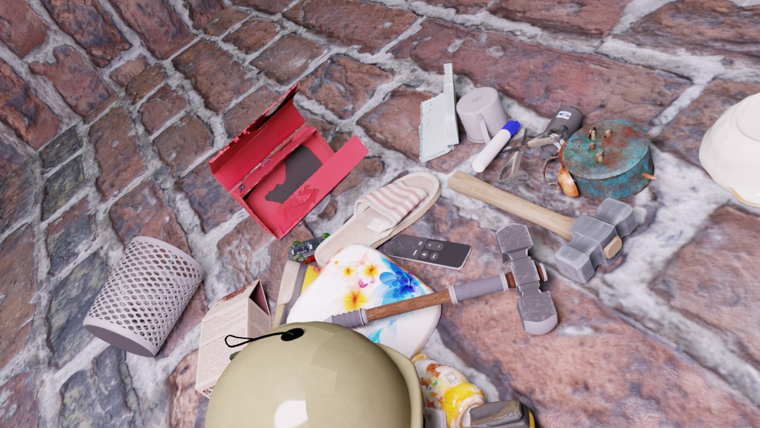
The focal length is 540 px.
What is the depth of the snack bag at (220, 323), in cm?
92.1
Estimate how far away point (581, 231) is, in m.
0.805
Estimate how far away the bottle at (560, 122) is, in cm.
89.8
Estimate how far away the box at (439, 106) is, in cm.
107.9
